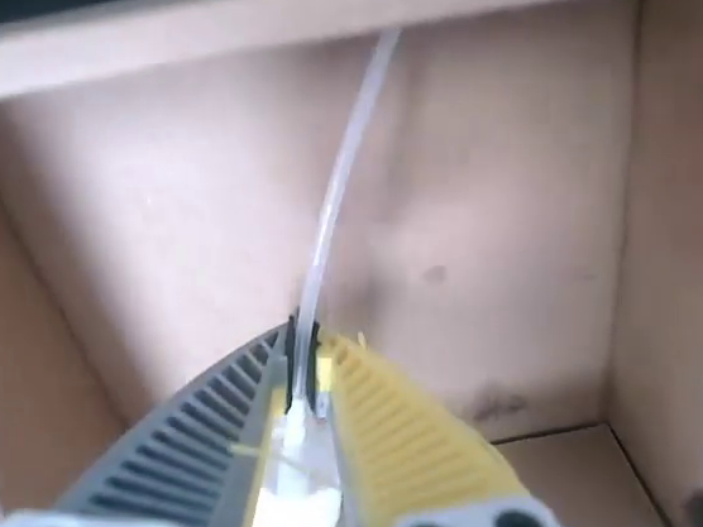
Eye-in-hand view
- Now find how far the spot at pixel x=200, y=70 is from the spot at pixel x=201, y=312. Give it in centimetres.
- About 6.7 centimeters.
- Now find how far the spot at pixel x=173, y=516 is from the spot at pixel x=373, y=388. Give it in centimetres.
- About 4.2 centimeters.
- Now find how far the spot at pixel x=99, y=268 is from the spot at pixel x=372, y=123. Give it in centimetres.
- About 8.2 centimeters.
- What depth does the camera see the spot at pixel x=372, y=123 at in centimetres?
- About 13.6 centimeters.
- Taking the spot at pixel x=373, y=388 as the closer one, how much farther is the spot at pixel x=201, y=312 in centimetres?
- About 5.4 centimeters.
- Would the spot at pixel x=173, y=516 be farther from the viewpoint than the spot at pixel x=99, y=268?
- No.
